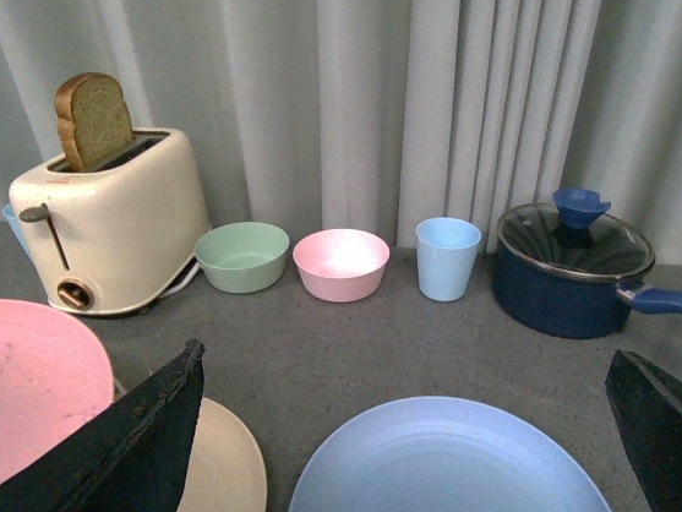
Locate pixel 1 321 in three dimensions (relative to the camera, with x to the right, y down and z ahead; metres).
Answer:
(-0.238, 0.046, 0.349)

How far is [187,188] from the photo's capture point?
63.8cm

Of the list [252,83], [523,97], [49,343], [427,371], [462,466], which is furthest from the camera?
[252,83]

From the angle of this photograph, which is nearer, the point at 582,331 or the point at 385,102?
the point at 582,331

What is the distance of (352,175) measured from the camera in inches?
25.23

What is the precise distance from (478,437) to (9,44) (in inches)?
27.33

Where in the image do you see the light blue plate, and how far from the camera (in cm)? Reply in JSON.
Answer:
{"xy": [452, 475], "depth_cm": 38.0}

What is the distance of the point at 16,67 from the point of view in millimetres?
625

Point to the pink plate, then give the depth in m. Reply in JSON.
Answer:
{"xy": [26, 384], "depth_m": 0.342}

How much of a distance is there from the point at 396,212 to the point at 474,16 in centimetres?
27.5

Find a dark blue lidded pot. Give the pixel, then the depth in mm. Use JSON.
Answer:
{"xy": [573, 268], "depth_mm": 484}

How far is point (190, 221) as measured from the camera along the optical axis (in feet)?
2.128

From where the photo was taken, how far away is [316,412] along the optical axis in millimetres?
445

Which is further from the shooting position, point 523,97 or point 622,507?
point 523,97

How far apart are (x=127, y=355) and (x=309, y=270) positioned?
228 millimetres

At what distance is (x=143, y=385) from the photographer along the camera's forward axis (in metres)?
0.086

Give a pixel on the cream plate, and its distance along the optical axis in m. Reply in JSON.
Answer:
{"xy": [222, 480], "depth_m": 0.370}

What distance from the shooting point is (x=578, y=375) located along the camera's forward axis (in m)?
0.476

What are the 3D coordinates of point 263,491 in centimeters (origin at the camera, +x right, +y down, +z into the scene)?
(-5.5, 16.9, 35.1)

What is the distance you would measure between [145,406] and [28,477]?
0.018m

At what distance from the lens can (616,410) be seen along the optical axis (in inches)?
3.77
